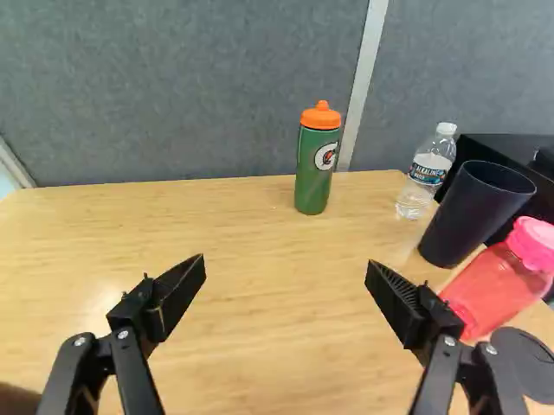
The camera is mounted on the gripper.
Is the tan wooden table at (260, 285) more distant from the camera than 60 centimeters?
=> No
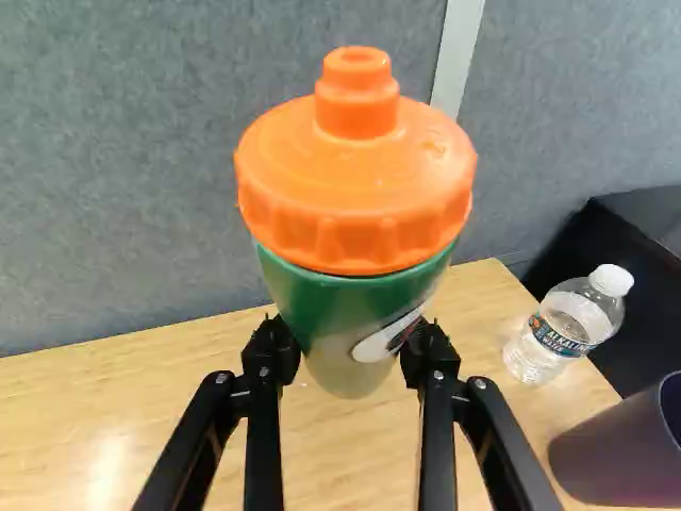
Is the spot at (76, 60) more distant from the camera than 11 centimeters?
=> Yes
